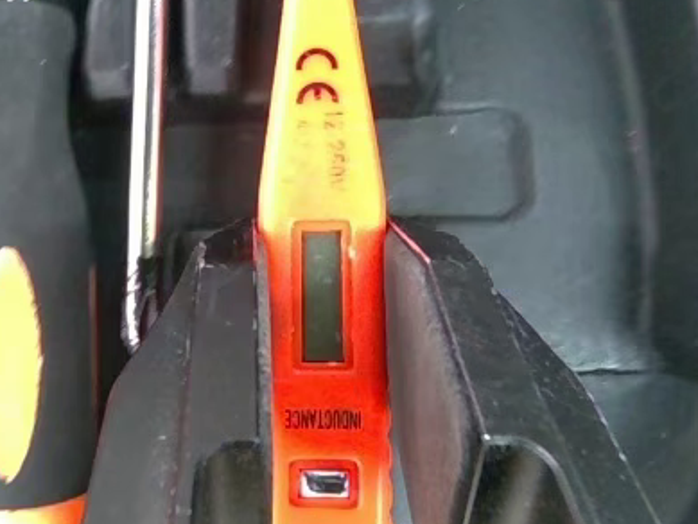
What is the depth value of the black-and-orange screwdriver seen at column 13, row 363? -> 3.7 in.
Has point column 174, row 377 got more than 6 in of space between it and the camera? Reply YES or NO. -> NO.
In terms of distance to the camera, which is greater: point column 670, row 271 or the slim orange tester screwdriver seen at column 304, row 113? -> Point column 670, row 271.
